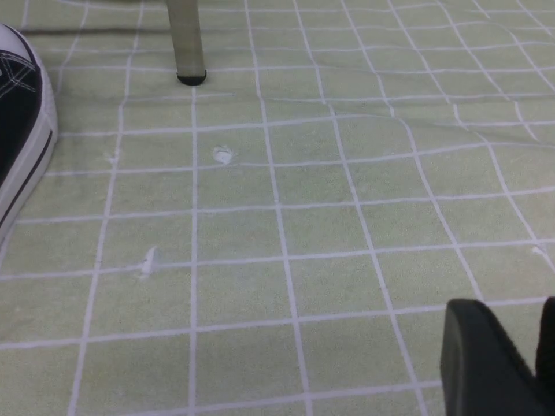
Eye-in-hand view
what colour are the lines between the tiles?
white or very pale
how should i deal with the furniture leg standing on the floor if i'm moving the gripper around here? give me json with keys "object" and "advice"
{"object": "furniture leg", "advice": "steer around it and don't bump or pull it, since it looks like it's holding something up"}
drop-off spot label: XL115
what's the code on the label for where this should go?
the drop-off label says XL115.
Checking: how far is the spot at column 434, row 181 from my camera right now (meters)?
Estimated at 0.323 m.
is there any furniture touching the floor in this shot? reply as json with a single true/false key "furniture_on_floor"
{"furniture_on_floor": true}
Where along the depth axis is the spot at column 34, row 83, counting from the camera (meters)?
It's 0.333 m away.
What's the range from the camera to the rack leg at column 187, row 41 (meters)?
The rack leg at column 187, row 41 sits about 0.395 m away.
